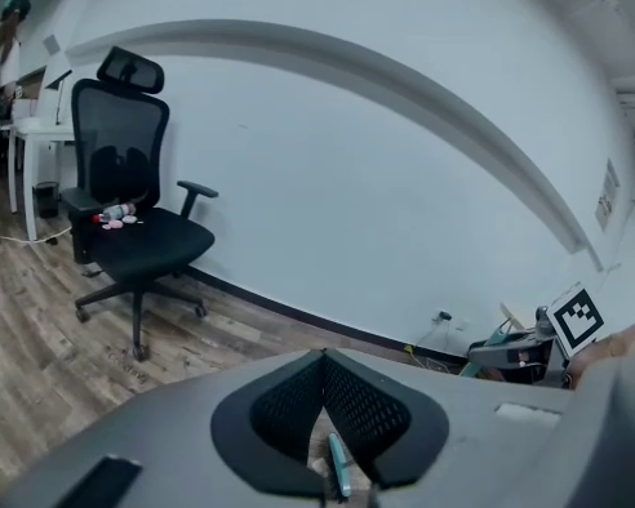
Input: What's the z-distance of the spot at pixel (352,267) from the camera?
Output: 1.105 m
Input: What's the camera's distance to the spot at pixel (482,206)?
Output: 0.906 m
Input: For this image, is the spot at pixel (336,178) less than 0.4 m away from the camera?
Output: nope
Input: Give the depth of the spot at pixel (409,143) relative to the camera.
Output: 0.835 m
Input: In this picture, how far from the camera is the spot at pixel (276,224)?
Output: 1.046 m
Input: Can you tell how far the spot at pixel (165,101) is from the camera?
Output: 0.804 m
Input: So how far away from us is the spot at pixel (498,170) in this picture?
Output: 0.818 m
